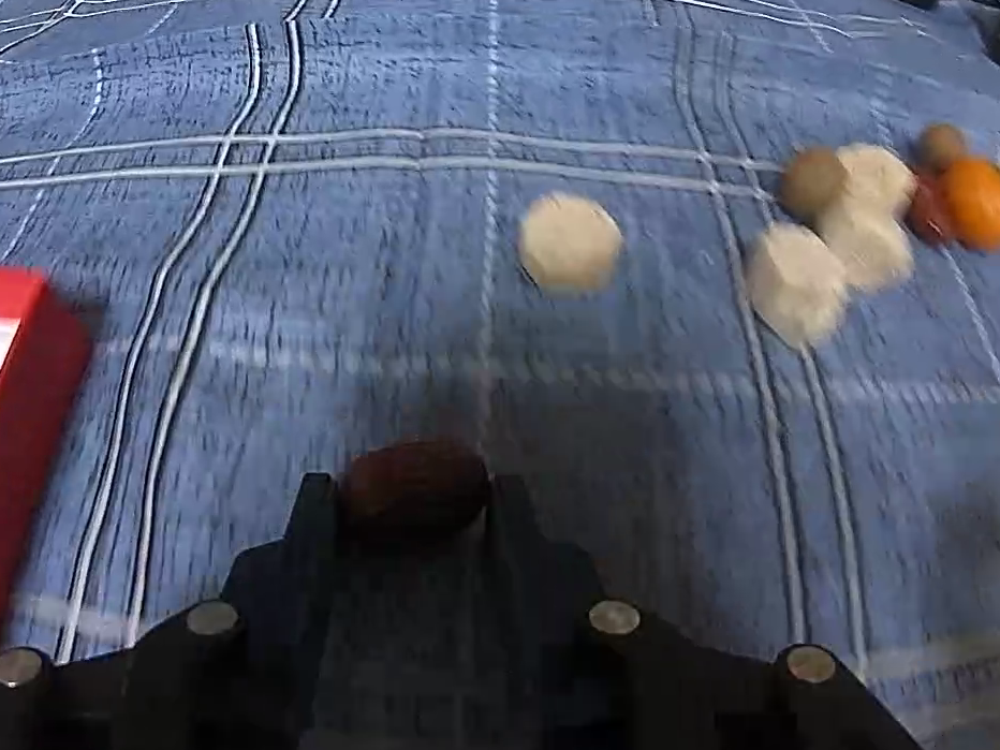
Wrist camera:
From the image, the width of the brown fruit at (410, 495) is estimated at 2.5 cm.
